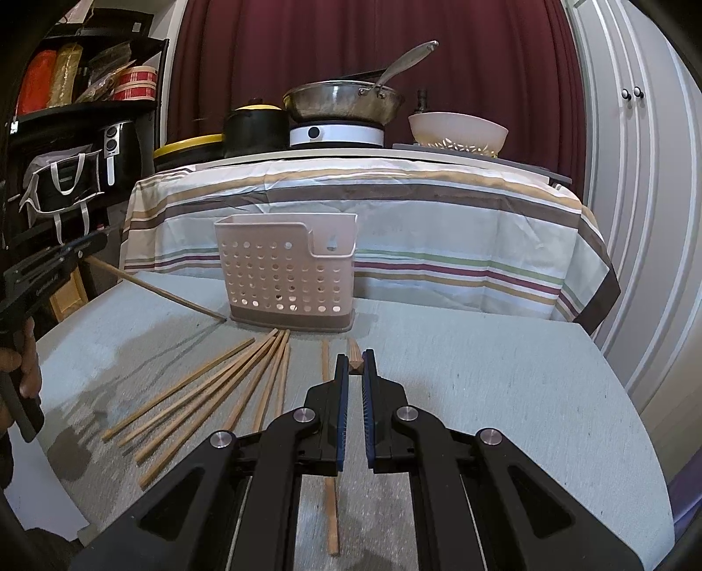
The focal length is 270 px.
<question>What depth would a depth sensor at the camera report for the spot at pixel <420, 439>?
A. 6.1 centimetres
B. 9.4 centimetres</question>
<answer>A.</answer>
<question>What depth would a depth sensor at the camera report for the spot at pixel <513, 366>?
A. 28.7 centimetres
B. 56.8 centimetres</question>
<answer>A.</answer>
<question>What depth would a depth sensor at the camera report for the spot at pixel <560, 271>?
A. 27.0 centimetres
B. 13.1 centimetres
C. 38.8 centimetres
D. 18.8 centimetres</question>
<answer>C.</answer>
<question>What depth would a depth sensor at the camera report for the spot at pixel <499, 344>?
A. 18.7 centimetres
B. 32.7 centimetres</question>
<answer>B.</answer>
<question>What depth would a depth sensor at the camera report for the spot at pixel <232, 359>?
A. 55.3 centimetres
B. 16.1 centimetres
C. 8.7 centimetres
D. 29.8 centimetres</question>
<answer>D.</answer>
